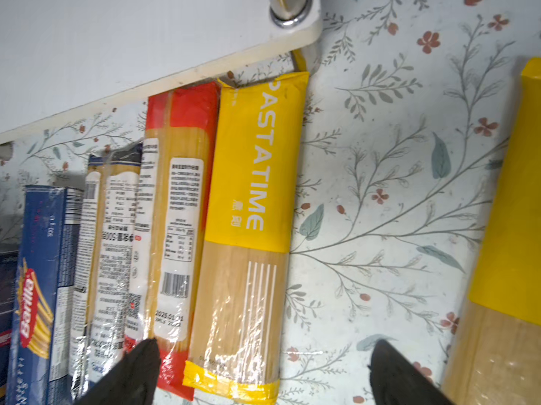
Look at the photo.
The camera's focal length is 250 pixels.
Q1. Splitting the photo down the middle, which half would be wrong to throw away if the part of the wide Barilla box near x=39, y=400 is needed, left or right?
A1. Left

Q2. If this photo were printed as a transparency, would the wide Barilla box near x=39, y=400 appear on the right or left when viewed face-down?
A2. Right

